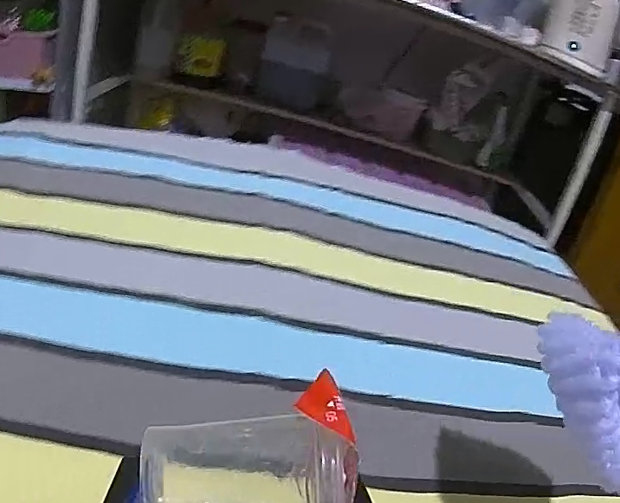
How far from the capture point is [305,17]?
1235 mm

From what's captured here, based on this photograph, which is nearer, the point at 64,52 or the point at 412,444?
the point at 412,444

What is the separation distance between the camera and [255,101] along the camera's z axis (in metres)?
1.219

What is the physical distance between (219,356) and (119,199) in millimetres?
168

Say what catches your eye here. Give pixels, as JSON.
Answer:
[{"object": "clear plastic cup", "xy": [242, 489]}]

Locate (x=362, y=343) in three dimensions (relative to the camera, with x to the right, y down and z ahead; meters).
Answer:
(0.030, 0.051, 0.294)

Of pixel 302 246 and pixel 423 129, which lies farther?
pixel 423 129

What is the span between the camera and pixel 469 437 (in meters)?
0.251

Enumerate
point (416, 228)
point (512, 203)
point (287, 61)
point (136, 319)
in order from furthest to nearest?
point (512, 203)
point (287, 61)
point (416, 228)
point (136, 319)

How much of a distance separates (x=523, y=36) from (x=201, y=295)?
999mm

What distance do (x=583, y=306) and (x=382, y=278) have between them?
21.8 centimetres

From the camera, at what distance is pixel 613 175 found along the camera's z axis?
1066mm

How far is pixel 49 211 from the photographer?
1.057ft

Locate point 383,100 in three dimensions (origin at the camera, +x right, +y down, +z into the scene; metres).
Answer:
(0.178, -0.359, 1.226)

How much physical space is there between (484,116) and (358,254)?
99.4 cm

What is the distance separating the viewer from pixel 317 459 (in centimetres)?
10.0

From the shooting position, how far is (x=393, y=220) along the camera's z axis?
455 mm

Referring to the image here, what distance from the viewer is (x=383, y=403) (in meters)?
0.255
